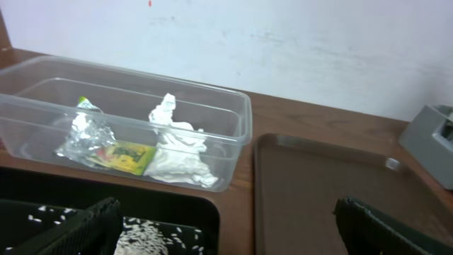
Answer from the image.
Prompt: How far off is the crinkled foil wrapper at (x=92, y=137) from whoever took this picture in millimetres? Roughly is fine. Number only.
Response: 260

Prompt: How far are the gripper fingertips from the dark brown serving tray at (x=310, y=172) in millimetres? Roughly is fine. Number only.
Response: 318

Prompt: Tell me the sideways distance I'd have to cover to line up with the crinkled foil wrapper at (x=92, y=137). I need it in millimetres. Roughly is fine. Number only. Positive means right.
Response: -154

